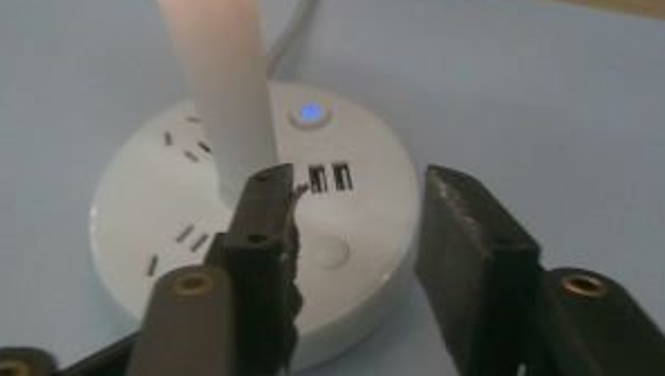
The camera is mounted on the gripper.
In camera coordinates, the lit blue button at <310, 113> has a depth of 190 mm.
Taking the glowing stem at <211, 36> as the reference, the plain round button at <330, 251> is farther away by 42 mm.
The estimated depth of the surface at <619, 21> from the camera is 283 mm.
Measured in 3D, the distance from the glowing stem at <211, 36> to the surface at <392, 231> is 83 mm.
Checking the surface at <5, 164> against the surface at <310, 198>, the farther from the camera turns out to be the surface at <5, 164>.
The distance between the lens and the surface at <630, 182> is 210 mm.
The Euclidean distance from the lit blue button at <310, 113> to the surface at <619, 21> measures 207 mm.
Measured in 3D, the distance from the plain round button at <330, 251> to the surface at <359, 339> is 28 mm.
